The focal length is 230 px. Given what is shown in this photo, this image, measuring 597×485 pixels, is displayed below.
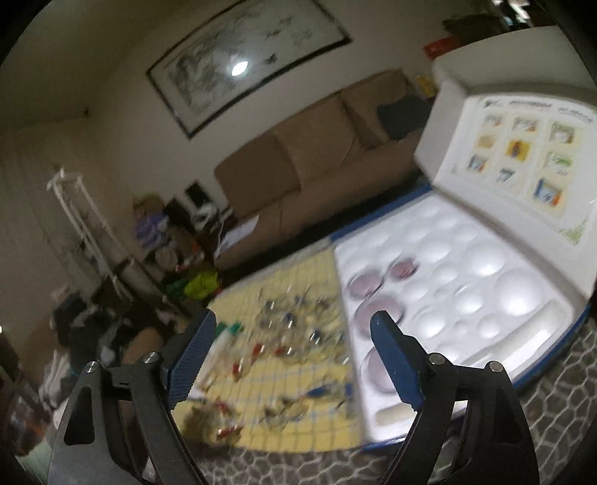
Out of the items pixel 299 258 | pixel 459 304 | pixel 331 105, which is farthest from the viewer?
pixel 331 105

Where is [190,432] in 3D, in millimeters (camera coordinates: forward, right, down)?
(344, -227, 409)

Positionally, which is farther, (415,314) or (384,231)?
(384,231)

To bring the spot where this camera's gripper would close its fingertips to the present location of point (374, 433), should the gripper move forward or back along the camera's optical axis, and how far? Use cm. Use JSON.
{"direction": "forward", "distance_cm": 3.0}

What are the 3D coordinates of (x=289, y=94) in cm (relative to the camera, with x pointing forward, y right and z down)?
(156.3, -3.1, -123.8)

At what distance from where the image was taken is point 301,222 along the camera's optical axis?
1.197m

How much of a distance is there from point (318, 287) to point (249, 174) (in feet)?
4.545

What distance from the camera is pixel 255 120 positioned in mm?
1667

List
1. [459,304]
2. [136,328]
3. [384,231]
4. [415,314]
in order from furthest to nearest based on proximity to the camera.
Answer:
[136,328], [384,231], [415,314], [459,304]

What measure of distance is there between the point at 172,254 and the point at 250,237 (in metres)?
0.945

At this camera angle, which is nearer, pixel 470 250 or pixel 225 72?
pixel 470 250

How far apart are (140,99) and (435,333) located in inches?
104.04

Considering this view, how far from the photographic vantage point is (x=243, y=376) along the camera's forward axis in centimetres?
43.3

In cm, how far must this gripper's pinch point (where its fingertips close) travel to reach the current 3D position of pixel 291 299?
46.1

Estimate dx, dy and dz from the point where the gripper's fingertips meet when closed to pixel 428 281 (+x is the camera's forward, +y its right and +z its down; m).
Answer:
(0.150, 0.188, 0.011)

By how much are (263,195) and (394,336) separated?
1.718 m

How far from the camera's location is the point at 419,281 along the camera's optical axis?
0.289 m

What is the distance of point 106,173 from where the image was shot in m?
1.672

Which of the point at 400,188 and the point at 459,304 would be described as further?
the point at 400,188

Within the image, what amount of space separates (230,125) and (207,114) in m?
0.255

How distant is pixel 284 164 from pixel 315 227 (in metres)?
0.682

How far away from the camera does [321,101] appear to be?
146.7cm

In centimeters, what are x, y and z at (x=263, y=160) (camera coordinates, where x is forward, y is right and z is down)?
(164.9, -22.5, -65.7)

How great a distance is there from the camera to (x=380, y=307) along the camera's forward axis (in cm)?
29.7

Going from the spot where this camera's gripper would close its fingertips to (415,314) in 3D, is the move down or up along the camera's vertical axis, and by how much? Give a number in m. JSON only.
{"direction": "down", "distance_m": 0.048}

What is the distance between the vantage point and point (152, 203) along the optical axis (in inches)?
74.14

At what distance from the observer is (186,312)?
1.543 meters
